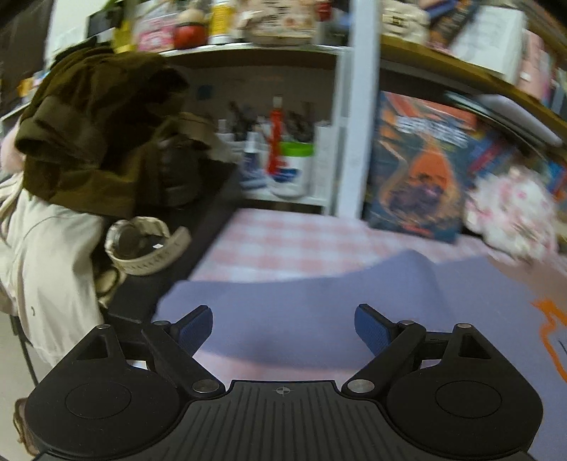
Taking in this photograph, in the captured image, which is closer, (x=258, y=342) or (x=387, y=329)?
(x=387, y=329)

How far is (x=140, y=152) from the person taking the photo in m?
0.275

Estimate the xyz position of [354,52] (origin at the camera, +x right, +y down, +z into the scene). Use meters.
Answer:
(0.107, -0.293, 0.316)

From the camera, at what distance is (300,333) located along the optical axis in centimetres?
22.0

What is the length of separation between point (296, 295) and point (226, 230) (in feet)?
0.563

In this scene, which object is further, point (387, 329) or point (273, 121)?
point (273, 121)

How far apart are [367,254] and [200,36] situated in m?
0.487

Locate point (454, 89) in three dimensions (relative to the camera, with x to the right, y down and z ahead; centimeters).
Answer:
(36.9, -33.6, 41.4)

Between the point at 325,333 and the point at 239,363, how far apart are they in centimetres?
7.8

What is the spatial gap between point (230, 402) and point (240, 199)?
431 mm

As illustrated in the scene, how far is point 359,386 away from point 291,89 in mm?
687

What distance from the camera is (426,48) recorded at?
0.305 meters

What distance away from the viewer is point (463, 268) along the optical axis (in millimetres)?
296

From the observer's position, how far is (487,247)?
39.3cm

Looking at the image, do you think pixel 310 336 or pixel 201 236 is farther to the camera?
pixel 201 236

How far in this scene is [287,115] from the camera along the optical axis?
593 mm

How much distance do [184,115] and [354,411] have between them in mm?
480

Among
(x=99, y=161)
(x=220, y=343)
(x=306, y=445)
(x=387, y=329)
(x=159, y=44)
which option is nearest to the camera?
(x=306, y=445)

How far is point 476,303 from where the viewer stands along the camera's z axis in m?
0.239

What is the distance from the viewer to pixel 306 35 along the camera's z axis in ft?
1.055

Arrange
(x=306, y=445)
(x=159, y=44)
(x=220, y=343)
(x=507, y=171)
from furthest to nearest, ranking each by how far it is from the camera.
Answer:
(x=507, y=171) → (x=159, y=44) → (x=220, y=343) → (x=306, y=445)

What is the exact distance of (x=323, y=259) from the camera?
13.07 inches

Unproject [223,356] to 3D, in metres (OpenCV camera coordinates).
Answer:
(-0.048, 0.089, 0.194)
